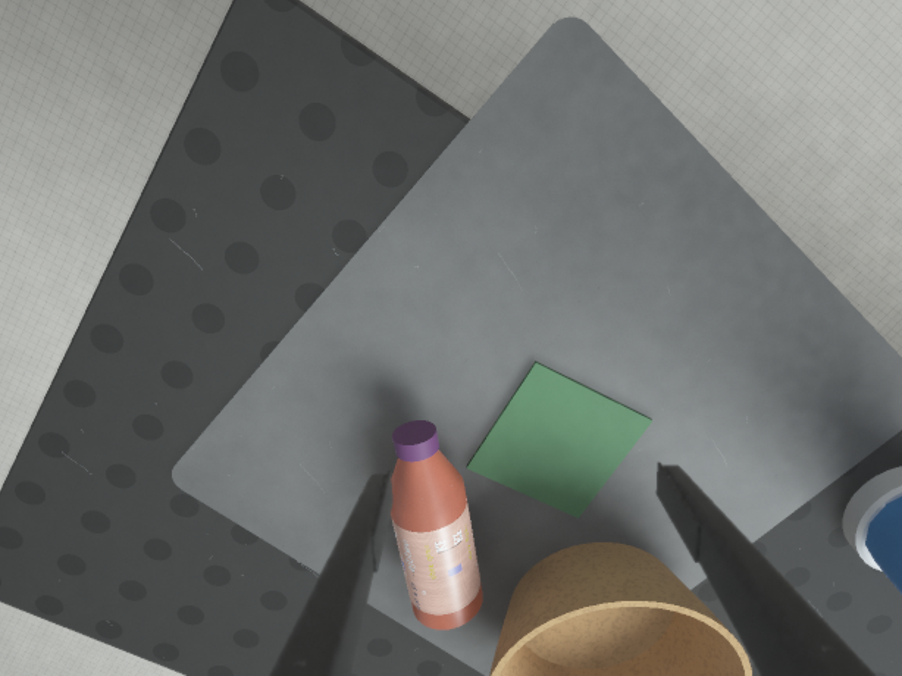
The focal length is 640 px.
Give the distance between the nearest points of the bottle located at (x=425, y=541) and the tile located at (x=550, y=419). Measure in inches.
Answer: 0.4
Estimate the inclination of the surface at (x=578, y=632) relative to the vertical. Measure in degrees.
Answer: 90
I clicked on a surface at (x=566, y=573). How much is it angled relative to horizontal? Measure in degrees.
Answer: 73
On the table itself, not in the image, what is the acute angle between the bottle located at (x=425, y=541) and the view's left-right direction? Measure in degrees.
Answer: 82
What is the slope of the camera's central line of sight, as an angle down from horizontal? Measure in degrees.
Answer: 66
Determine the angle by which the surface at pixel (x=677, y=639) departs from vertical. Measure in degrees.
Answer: 18
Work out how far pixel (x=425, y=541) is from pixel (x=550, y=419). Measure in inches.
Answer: 4.7
